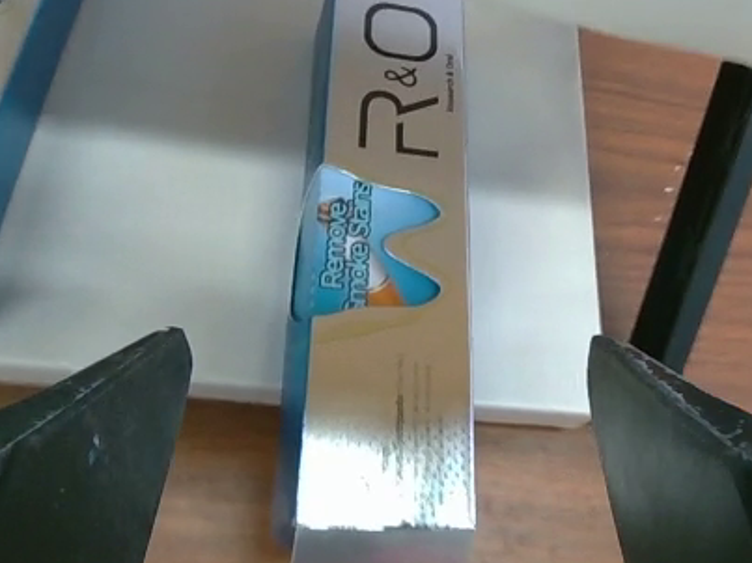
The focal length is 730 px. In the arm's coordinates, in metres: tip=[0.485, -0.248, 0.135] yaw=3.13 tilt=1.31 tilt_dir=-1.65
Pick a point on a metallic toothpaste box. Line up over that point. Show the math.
Metallic toothpaste box: at (374, 511)
Where the gripper would land: (344, 413)
Error right in the image ≈ 0.008 m
Error up in the image ≈ -0.025 m
Image right, in the arm's axes = (cos(yaw), sin(yaw)) = (cos(3.13), sin(3.13)) = (-1.000, 0.012)
Image up, in the arm's axes = (-sin(yaw), cos(yaw)) = (-0.012, -1.000)
Move = error right × image right + error up × image up = 0.008 × (-1.000, 0.012) + (-0.025) × (-0.012, -1.000) = (-0.008, 0.025) m
New position = tip + move = (0.485, -0.248) + (-0.008, 0.025) = (0.477, -0.223) m
Distance to move = √((-0.008)² + 0.025²) = 0.026 m
Lined up before the move (within 0.02 m)? 0.026 ≥ 0.02, so no
